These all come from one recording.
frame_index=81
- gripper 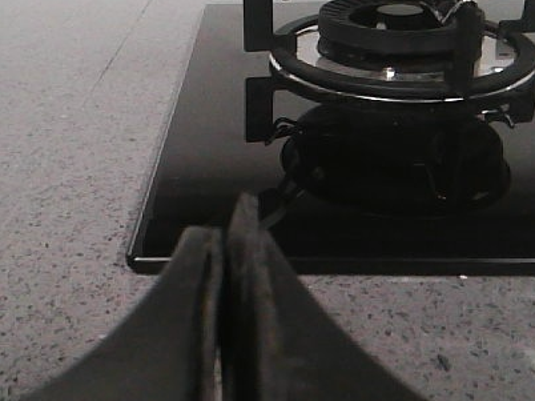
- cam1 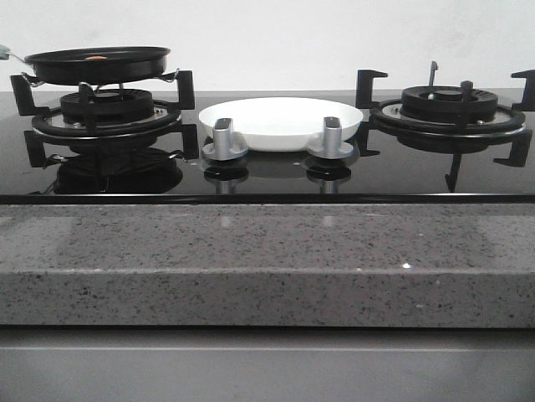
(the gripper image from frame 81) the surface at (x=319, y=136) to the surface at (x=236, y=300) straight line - 25.3 cm
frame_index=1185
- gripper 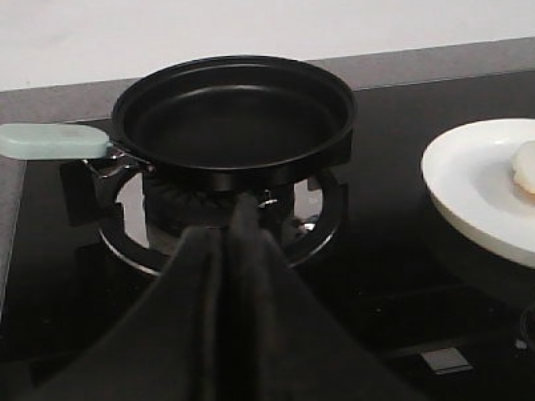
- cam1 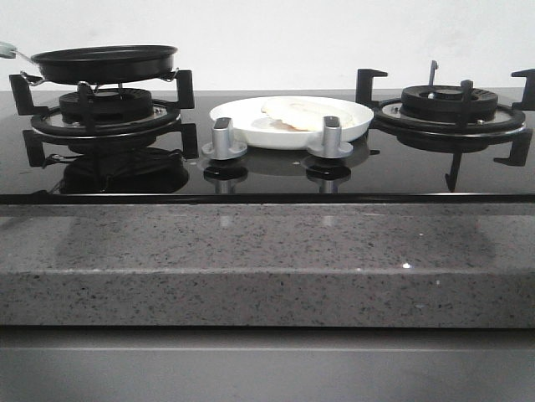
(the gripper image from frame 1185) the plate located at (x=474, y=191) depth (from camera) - 49.4 cm
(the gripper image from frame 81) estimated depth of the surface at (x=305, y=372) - 7.5 cm
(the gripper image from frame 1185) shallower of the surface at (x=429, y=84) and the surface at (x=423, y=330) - the surface at (x=423, y=330)
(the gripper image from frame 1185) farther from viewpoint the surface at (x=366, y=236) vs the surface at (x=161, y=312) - the surface at (x=366, y=236)
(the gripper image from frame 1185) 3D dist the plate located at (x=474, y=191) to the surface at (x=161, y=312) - 44.0 cm
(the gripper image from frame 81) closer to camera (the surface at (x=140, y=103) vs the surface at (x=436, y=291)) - the surface at (x=436, y=291)
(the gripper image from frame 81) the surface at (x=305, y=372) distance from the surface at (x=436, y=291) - 18.3 cm
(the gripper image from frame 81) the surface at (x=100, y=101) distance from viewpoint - 41.0 cm
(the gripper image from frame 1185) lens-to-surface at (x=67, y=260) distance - 44.2 cm
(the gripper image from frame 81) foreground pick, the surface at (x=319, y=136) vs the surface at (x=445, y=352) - the surface at (x=445, y=352)
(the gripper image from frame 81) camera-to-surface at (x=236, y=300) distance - 10.8 cm
